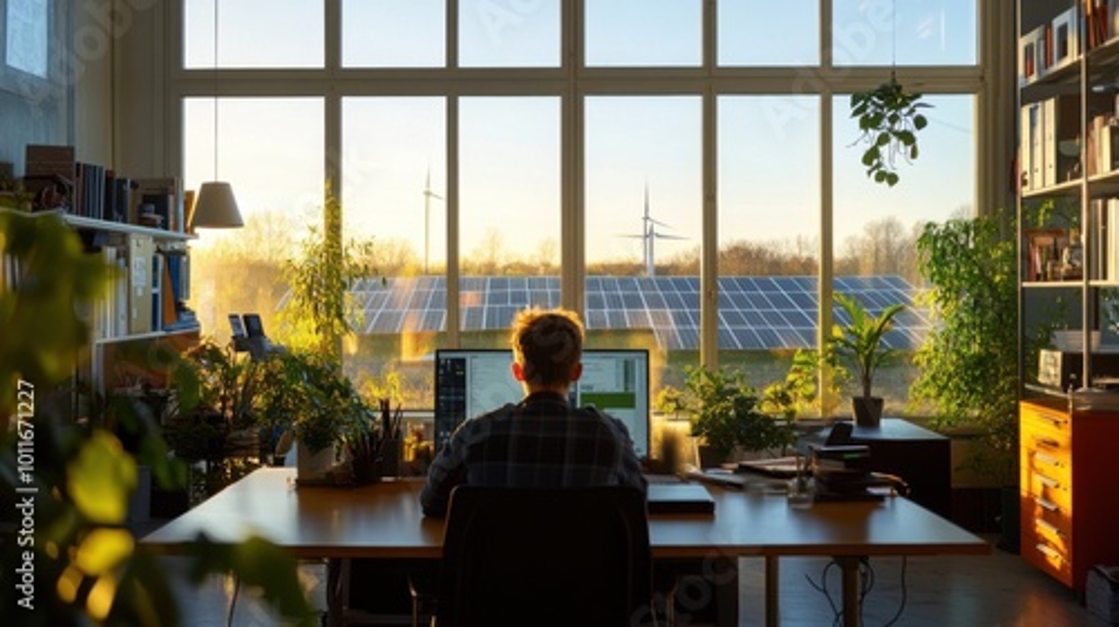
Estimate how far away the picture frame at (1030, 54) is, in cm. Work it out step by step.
Edge pixels: (1032, 30), (1031, 82)
Real size ≈ 24.3 cm
Size in the image = √((1032 − 1031)² + (82 − 30)²) = 52 px
Focal length ≈ 1380 px
Depth = focal length × real size / size in the image = 1380 × 24.3 / 52 = 644.9 cm
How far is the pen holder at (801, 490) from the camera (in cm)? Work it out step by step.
Edge pixels: (800, 475), (800, 509)
Real size ≈ 8.9 cm
Size in the image = 509 − 475 = 34 px
Depth = focal length × real size / size in the image = 1380 × 8.9 / 34 = 361.2 cm
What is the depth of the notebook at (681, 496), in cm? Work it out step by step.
Edge pixels: (647, 500), (714, 500)
Real size ≈ 16.8 cm
Size in the image = 714 − 647 = 67 px
Depth = focal length × real size / size in the image = 1380 × 16.8 / 67 = 346.0 cm
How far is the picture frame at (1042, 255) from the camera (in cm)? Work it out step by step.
Edge pixels: (1044, 228), (1044, 281)
Real size ≈ 24.6 cm
Size in the image = 281 − 228 = 53 px
Depth = focal length × real size / size in the image = 1380 × 24.6 / 53 = 640.5 cm
